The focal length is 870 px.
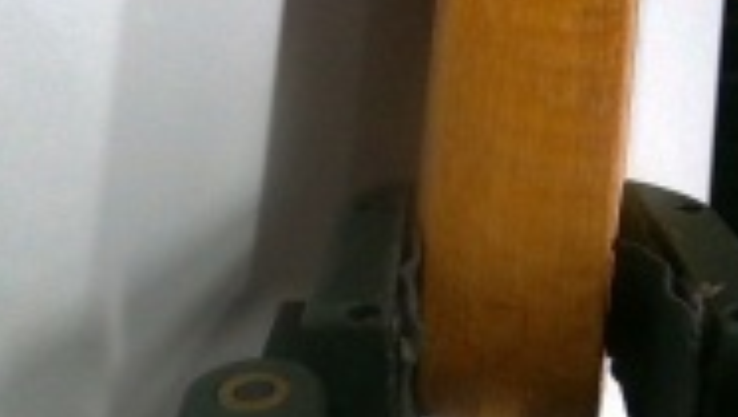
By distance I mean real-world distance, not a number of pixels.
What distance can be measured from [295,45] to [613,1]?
0.140 feet

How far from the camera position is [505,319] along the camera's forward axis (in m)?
0.09

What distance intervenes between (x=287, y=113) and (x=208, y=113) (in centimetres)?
1.5

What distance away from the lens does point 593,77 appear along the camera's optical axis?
0.281 ft

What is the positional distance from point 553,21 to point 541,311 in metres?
0.03

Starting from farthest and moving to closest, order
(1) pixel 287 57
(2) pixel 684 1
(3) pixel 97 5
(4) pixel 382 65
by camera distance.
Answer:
(2) pixel 684 1 > (4) pixel 382 65 > (1) pixel 287 57 > (3) pixel 97 5

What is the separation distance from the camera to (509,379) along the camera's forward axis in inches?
3.49

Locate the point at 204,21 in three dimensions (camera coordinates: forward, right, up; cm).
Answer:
(9.6, -1.8, 2.0)

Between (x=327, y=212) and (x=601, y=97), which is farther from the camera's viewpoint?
(x=327, y=212)

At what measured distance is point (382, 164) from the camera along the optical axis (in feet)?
0.44

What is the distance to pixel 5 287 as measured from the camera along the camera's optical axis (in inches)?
2.99

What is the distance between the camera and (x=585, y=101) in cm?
8.6

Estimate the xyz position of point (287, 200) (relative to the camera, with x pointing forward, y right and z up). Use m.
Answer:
(0.112, -0.010, 0.001)

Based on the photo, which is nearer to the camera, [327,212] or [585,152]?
[585,152]

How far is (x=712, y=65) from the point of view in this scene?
47.0cm

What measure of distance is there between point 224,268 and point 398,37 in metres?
0.05

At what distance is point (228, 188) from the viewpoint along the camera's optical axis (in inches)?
3.99

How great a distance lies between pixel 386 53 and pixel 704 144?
0.37m

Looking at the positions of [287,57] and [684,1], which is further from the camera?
[684,1]

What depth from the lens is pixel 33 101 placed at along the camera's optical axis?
0.253 ft

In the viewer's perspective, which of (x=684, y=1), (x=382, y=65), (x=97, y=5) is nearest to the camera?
(x=97, y=5)

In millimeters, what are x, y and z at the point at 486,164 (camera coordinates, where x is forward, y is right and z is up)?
(86, 12, 4)
